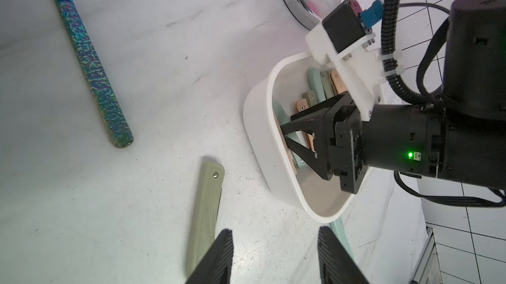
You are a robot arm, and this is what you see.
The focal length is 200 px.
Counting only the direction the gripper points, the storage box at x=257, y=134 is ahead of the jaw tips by 11 centimetres.
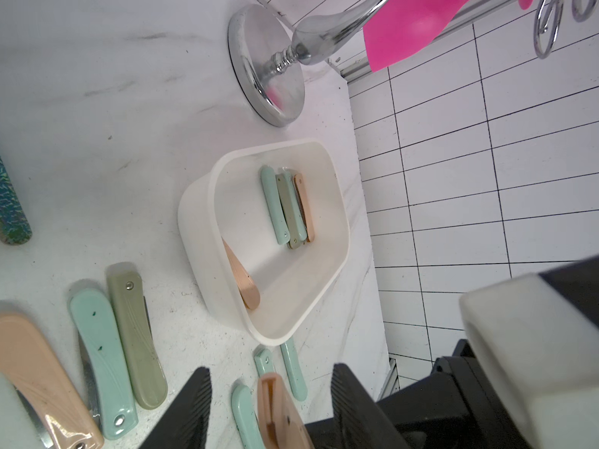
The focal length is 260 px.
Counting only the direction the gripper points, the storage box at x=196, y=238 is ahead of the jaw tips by 12 centimetres.
